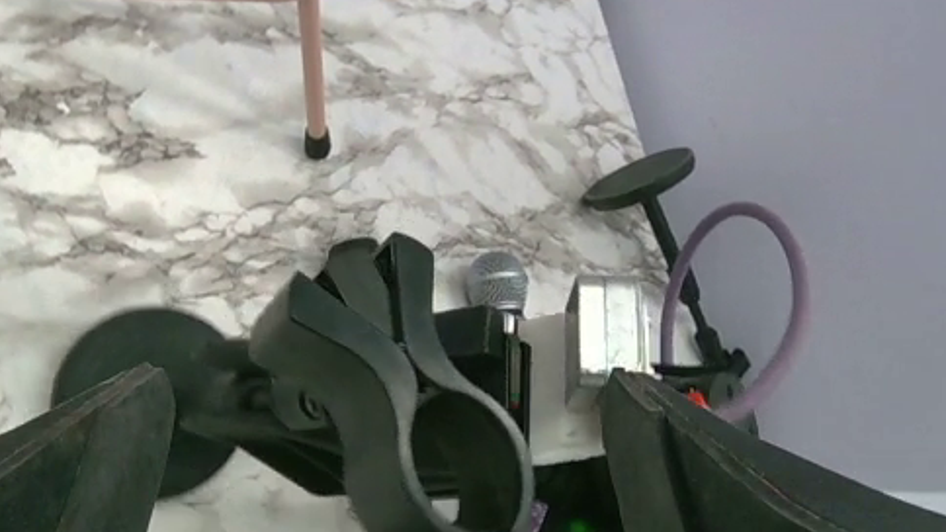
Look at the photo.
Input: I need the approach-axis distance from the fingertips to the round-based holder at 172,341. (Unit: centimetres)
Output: 18.6 centimetres ahead.
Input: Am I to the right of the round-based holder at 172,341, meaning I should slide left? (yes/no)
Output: Yes
